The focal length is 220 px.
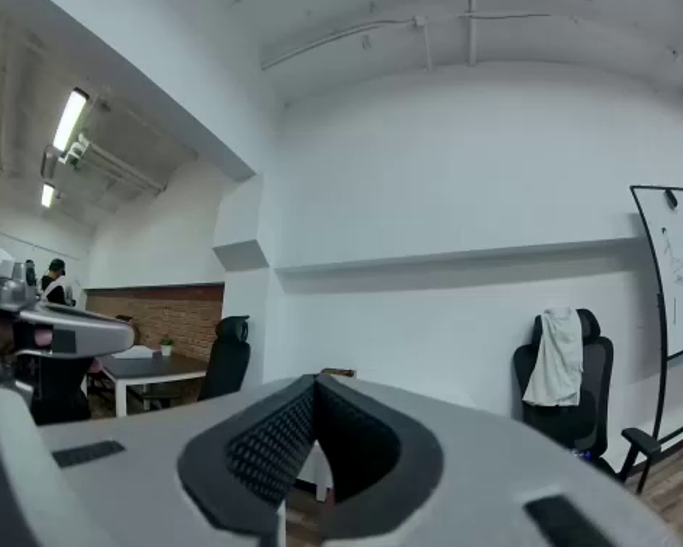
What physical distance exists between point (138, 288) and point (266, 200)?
2.258 metres

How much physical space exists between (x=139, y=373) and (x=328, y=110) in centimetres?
234.2

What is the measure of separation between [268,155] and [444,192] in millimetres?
1278

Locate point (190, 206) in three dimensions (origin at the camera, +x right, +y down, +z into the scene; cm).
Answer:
(-157.4, -70.8, 192.4)

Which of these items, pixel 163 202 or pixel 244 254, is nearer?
pixel 244 254

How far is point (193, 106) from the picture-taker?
89.3 centimetres

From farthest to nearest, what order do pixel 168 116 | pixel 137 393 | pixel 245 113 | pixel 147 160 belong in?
1. pixel 147 160
2. pixel 137 393
3. pixel 245 113
4. pixel 168 116

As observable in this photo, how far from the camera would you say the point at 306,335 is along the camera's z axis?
1.358 meters

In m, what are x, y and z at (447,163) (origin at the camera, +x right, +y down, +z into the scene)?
(0.637, -0.642, 1.165)

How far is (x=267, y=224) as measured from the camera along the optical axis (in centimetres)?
134.8

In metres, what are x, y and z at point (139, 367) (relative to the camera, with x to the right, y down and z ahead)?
(-1.306, 0.640, 1.027)

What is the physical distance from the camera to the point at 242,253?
1322 millimetres

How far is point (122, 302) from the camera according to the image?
227.2 centimetres

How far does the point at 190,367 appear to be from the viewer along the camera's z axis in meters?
1.301

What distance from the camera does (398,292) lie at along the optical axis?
4.143ft

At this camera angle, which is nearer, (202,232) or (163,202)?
(202,232)

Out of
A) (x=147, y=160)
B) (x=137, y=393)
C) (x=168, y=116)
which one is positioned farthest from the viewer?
(x=147, y=160)

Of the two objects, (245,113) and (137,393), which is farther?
(137,393)

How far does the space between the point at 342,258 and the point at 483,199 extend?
0.843 meters

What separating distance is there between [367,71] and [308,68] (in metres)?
0.512

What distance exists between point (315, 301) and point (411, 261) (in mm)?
636

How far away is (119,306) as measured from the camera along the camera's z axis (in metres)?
2.281

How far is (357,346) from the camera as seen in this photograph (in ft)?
4.119
